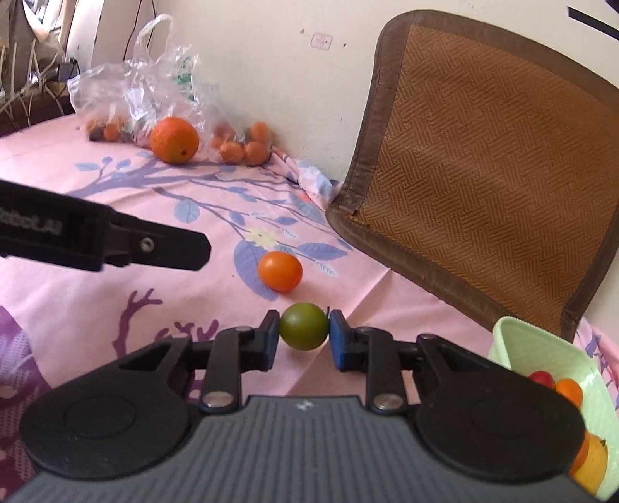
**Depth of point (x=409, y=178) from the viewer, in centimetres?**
approximately 34.8 cm

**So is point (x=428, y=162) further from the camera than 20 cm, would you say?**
yes

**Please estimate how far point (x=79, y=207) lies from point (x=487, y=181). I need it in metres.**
approximately 0.365 m

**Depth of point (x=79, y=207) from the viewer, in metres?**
approximately 0.063 m

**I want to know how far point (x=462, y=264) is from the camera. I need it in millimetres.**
approximately 318 mm

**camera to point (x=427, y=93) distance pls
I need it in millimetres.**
approximately 294 mm

